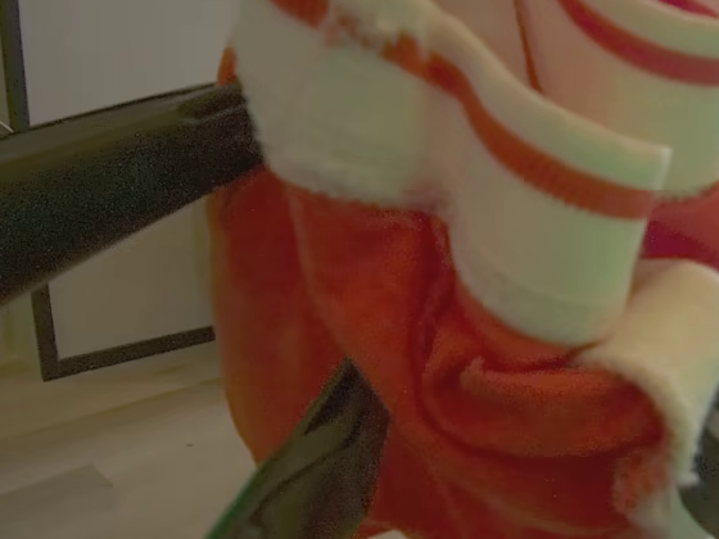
Along the camera's viewing axis, the surface at (147, 46) is 143 centimeters out.
The surface at (144, 392) and the surface at (55, 513) sit about 37 centimeters from each other.
The surface at (144, 392) appears at a camera distance of 140 centimeters.
The surface at (153, 27) lies at roughly 142 centimeters from the camera.
The estimated depth of the surface at (73, 487) from the camera is 111 centimeters.
Between the surface at (26, 44) and the surface at (55, 513), the lens is nearest to the surface at (55, 513).
